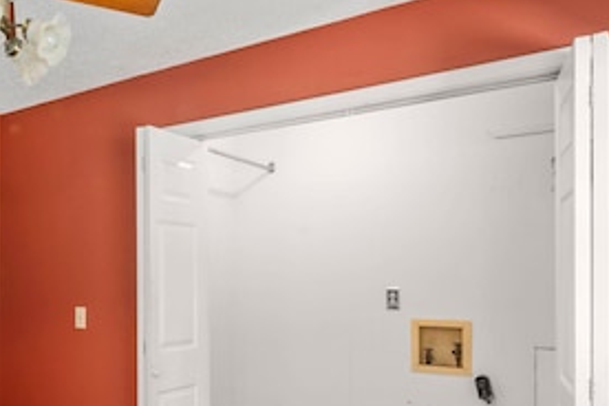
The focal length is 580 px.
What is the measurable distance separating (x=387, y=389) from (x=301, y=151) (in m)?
1.58

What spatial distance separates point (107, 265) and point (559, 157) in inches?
87.7

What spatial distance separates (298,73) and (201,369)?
60.3 inches

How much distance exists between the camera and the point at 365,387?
144 inches

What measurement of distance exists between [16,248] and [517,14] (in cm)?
298

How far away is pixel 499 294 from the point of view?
3.46 m

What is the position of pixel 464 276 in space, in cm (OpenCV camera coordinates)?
(83, 43, 354)

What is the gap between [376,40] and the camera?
2683 millimetres

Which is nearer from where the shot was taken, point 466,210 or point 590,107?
point 590,107

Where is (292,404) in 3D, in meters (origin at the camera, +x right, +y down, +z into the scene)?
(-0.09, 1.34, 3.82)

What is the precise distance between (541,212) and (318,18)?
1572mm

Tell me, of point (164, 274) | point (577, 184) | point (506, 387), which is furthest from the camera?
point (506, 387)

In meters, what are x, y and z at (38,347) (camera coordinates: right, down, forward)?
(-1.69, 0.92, 3.38)

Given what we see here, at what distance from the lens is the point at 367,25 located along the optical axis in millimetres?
2706

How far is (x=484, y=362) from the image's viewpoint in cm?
345

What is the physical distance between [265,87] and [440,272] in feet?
4.94

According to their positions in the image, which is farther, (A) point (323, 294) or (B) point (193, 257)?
(A) point (323, 294)

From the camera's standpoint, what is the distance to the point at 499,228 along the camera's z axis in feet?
11.5

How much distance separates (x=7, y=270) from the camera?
3558 mm

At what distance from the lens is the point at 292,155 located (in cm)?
400

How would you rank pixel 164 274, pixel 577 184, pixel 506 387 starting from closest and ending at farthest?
1. pixel 577 184
2. pixel 164 274
3. pixel 506 387

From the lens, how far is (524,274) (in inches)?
135

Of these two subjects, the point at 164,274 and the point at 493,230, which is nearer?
the point at 164,274
